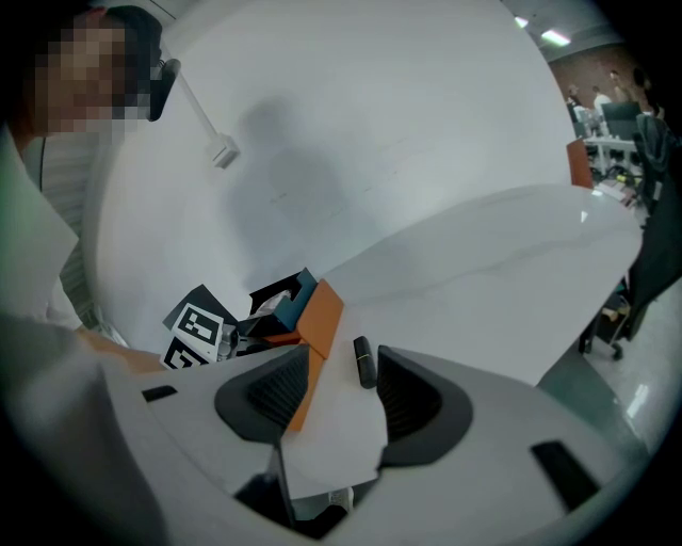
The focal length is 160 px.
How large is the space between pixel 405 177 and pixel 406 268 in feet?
1.04

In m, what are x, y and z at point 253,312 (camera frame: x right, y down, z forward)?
(-0.247, 0.117, 0.410)

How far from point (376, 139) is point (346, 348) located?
558 mm

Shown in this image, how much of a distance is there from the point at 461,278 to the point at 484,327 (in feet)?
0.33

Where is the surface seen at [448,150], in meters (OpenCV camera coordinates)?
(0.354, -0.401, 0.403)

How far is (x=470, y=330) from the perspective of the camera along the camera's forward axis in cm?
16.1

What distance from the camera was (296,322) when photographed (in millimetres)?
250

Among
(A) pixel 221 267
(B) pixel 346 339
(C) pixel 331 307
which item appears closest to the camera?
(B) pixel 346 339

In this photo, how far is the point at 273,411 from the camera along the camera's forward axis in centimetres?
6.2

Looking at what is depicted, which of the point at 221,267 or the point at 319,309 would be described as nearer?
the point at 319,309

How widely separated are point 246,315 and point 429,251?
77.2 centimetres

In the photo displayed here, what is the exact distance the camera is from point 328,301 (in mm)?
304

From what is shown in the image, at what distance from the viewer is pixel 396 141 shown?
403 mm

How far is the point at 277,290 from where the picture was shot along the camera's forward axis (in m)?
0.38

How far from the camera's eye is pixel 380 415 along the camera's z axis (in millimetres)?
142

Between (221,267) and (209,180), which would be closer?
(209,180)

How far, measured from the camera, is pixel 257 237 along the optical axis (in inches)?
20.85

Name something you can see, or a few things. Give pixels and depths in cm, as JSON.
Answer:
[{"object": "box", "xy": [318, 321], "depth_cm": 26.1}, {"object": "lipstick", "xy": [363, 362], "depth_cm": 19.4}]
